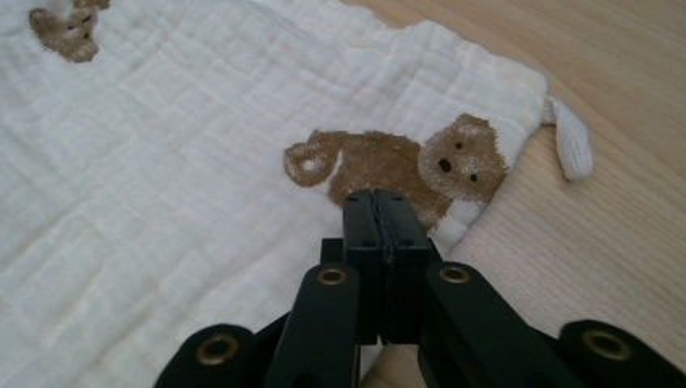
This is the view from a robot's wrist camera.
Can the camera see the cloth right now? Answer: Yes
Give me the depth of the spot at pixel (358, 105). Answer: Approximately 5.3 in
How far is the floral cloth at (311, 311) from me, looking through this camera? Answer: Floral cloth not found
